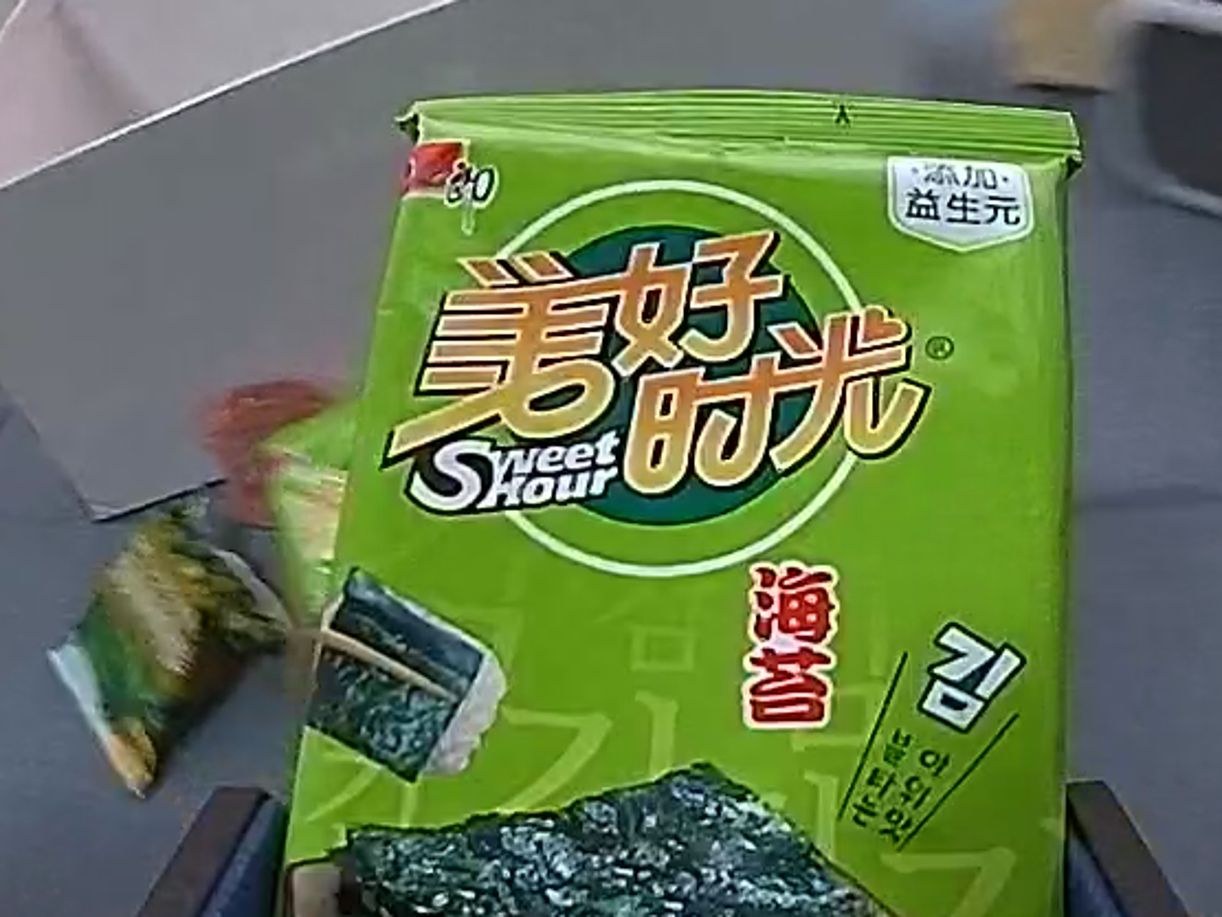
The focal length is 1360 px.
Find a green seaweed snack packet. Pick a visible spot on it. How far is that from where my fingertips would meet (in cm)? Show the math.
Where the fingertips would meet: at (661, 830), depth ≈ 12.9 cm
Green seaweed snack packet: at (675, 746), depth ≈ 11.3 cm
Ahead = object depth − fingertip depth = 11.3 − 12.9 = -1.6 cm
Right of the fingertips ≈ 0.1 cm
Down from the fingertips ≈ -1.2 cm
Distance = √(ahead² + right² + down²) = √((-1.6)² + 0.1² + (-1.2)²) = 2.0 cm
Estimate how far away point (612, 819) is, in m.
0.110
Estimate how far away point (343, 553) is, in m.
0.123
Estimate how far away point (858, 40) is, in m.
0.354
